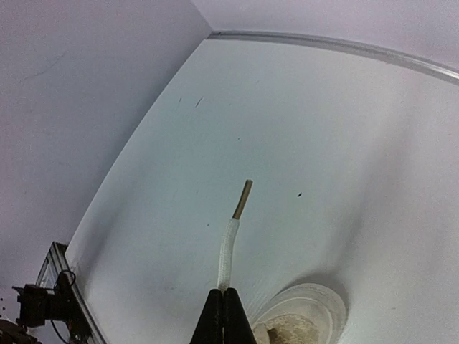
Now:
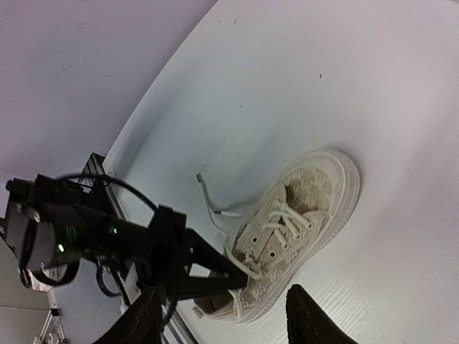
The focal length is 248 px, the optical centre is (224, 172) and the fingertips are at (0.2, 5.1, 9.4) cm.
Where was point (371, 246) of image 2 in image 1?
out of view
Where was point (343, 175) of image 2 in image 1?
[330, 322]
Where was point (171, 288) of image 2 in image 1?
out of view
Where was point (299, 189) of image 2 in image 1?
[282, 330]
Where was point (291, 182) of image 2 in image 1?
[274, 326]
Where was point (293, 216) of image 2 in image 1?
out of view
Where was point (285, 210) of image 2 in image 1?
out of view
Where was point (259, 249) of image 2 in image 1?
out of view
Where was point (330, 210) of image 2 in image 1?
out of view
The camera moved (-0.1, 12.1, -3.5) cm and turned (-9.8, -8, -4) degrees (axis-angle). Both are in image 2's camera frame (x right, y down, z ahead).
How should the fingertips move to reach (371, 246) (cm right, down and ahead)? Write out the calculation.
Same point in image 1: out of view, so can't triangulate
Estimated depth ≈ 24.5 cm
Right of the camera ≈ 17.1 cm
Down from the camera ≈ 8.6 cm
From the fingertips = (right, down, depth) - fingertips = (17.1, 8.6, 24.5) - (0.2, 5.1, 9.4) = (16.9, 3.5, 15.1) cm
Between the fingers? no
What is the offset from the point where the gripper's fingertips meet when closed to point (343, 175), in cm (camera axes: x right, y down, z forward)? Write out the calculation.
Same point in image 1: (330, 322)
Lens distortion: too large to triangulate
Estimated depth ≈ 24.7 cm
Right of the camera ≈ 12.9 cm
Down from the camera ≈ 0.4 cm
From the fingertips = (right, down, depth) - fingertips = (12.9, 0.4, 24.7) - (0.2, 5.1, 9.4) = (12.7, -4.7, 15.3) cm
Between the fingers? no
